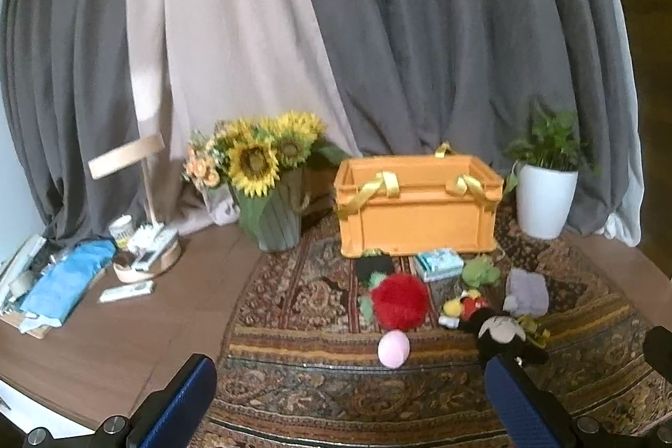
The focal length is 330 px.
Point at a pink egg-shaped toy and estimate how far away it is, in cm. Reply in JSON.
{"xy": [394, 350], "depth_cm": 36.8}
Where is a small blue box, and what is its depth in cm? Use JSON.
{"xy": [437, 264], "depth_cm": 51.3}
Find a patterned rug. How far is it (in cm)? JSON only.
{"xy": [408, 402], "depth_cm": 33.3}
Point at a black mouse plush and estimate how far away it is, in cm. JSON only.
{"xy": [505, 334], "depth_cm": 33.3}
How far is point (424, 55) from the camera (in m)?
0.571
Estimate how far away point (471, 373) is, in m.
0.354
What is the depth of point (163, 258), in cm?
62.5
